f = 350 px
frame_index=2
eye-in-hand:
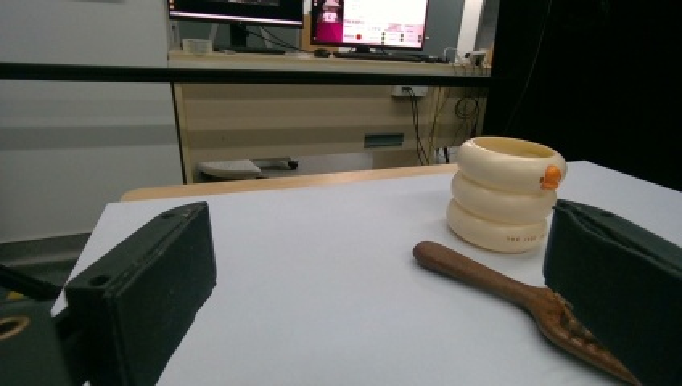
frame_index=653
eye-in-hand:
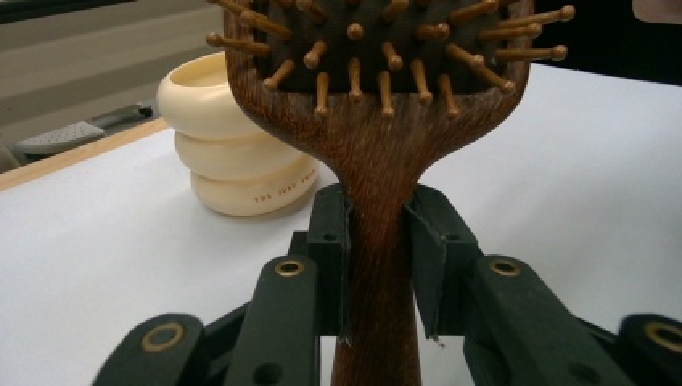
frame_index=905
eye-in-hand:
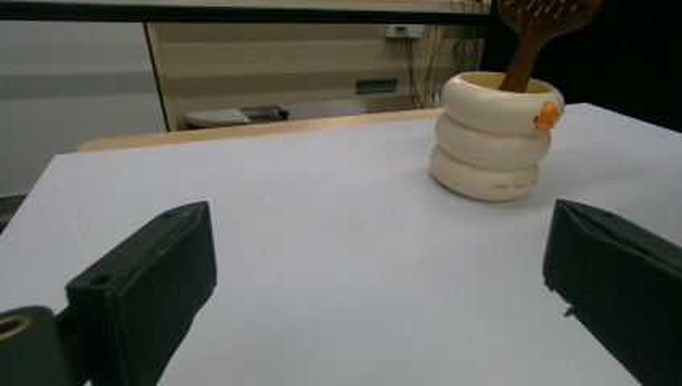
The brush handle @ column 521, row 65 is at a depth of 12.1 inches.
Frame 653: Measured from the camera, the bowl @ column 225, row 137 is 8.6 inches away.
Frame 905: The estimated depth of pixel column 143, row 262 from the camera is 2.5 inches.
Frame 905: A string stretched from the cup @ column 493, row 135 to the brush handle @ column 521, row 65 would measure 3.0 inches.
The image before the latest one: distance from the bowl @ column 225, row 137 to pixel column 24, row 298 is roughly 6.5 inches
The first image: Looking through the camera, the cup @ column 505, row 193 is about 12.9 inches away.
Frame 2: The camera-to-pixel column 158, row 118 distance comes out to 50.0 inches.
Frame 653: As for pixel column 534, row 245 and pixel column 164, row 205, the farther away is pixel column 164, row 205.
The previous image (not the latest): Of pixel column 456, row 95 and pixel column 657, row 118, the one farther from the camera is pixel column 657, row 118.
